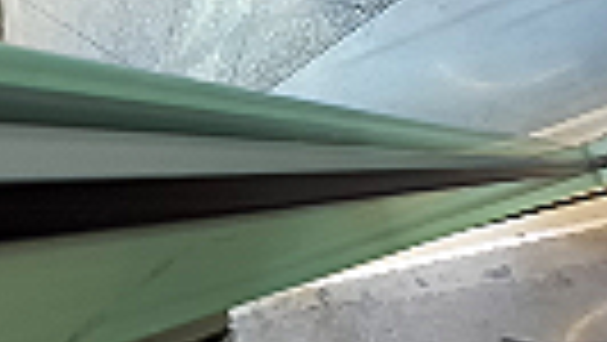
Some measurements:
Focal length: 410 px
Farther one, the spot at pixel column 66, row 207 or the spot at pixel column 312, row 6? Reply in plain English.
In terms of distance to the camera, between the spot at pixel column 66, row 207 and the spot at pixel column 312, row 6 the larger belongs to the spot at pixel column 312, row 6.

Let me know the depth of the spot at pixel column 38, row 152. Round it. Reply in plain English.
The spot at pixel column 38, row 152 has a depth from the camera of 5 inches.

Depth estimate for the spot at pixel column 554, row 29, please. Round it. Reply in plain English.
Along the camera's viewing axis, the spot at pixel column 554, row 29 is 34 inches out.

